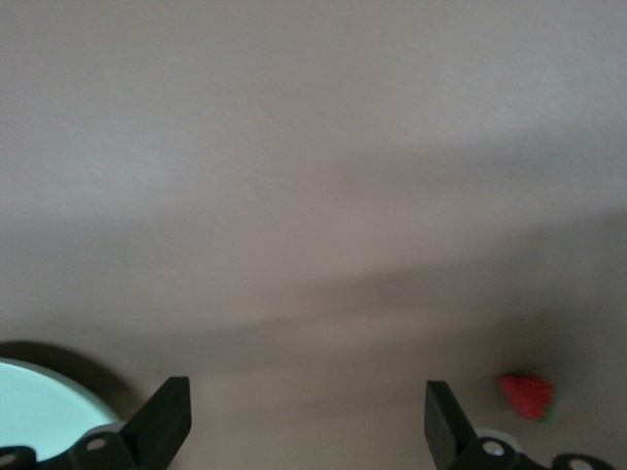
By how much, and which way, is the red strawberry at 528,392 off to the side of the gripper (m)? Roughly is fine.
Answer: Right by 0.14 meters.
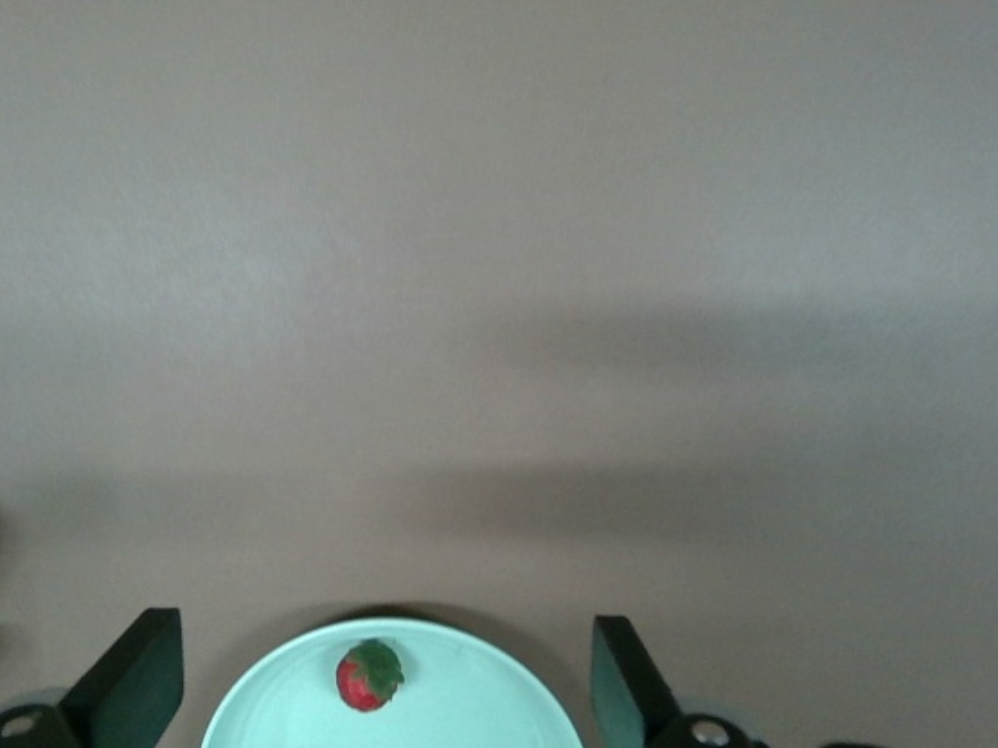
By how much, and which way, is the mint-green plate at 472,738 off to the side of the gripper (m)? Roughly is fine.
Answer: Right by 0.03 meters.
